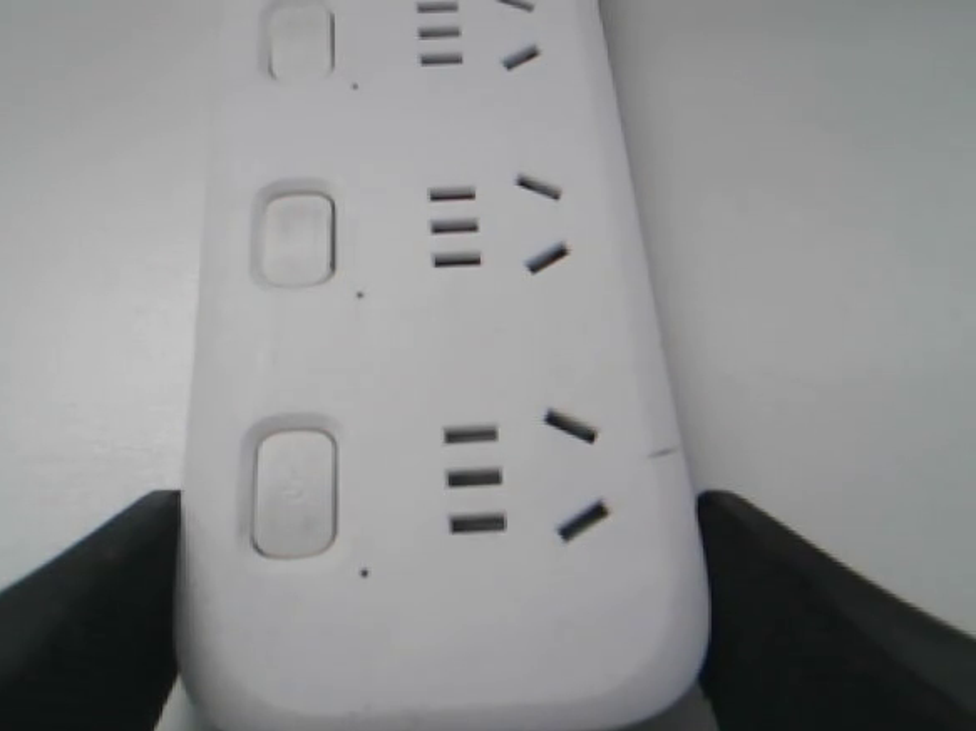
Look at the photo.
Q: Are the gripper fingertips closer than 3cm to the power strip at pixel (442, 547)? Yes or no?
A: yes
